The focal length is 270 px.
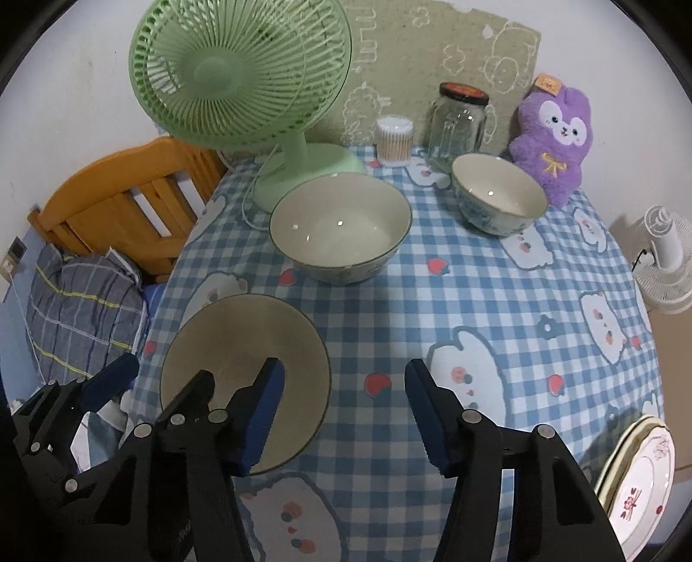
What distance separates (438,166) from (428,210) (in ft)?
0.341

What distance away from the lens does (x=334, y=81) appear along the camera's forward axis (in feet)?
0.575

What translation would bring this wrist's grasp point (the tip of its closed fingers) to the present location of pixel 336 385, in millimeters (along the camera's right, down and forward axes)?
(-7, 40, 91)

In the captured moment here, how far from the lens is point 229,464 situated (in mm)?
60

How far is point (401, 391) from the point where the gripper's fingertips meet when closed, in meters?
0.106

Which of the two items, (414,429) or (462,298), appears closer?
(414,429)

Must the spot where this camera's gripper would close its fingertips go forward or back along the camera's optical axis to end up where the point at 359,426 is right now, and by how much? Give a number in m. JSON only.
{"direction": "forward", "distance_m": 0.071}

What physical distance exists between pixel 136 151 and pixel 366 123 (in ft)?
1.513

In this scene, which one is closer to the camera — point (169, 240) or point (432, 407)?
point (432, 407)

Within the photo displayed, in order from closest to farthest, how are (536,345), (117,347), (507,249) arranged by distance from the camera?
1. (536,345)
2. (507,249)
3. (117,347)

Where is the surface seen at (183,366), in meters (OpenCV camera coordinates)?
(-0.120, 0.052, 0.169)

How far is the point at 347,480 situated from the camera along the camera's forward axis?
0.580 ft

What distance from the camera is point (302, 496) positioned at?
17.1 centimetres

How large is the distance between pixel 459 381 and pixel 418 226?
0.617ft

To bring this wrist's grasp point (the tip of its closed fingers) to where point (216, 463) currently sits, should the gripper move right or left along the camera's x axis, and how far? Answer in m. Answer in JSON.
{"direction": "left", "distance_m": 0.036}

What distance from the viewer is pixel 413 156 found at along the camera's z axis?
1.282 ft

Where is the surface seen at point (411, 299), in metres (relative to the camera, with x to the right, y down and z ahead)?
(0.067, 0.003, 0.258)

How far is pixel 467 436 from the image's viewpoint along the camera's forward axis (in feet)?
0.214

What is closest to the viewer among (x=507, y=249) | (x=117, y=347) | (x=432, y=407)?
(x=432, y=407)

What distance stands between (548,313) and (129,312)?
0.899 metres

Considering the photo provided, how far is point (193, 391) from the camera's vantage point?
4.27 inches

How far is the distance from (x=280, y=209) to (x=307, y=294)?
0.296ft

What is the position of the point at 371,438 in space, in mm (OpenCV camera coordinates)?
(22, 115, 195)

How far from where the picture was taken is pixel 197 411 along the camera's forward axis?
0.338 ft

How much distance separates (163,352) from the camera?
24.3 cm

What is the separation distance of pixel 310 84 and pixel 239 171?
0.967 ft

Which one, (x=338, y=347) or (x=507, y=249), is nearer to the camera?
(x=338, y=347)
